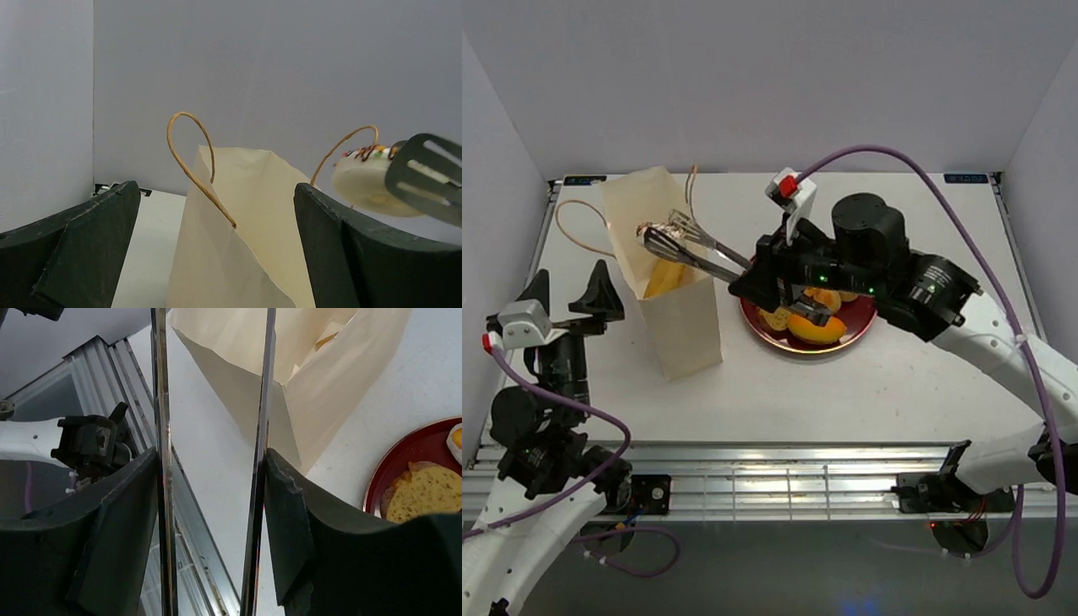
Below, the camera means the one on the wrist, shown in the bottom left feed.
Question: depth of the bag at (327,354)
Give it in m. Just the number.
Answer: 0.256

Question: Distance the end effector must still advance to come level with the slice at (429,489)? Give it in m. Just the number.
Answer: 0.114

Question: Where does the bag at (327,354) sit, left or right, with respect to the gripper?
Answer: right

